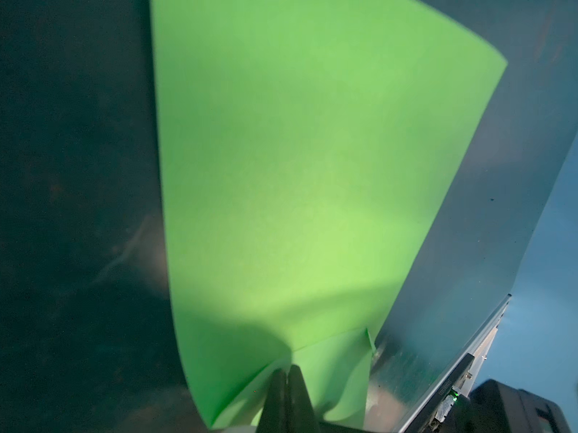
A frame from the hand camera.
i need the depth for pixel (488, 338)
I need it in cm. 48.4 centimeters
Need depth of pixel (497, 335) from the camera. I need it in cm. 51.8 centimeters
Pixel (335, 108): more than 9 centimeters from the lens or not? no
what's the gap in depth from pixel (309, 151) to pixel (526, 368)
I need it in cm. 42.7 centimeters
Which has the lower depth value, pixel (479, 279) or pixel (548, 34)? pixel (548, 34)
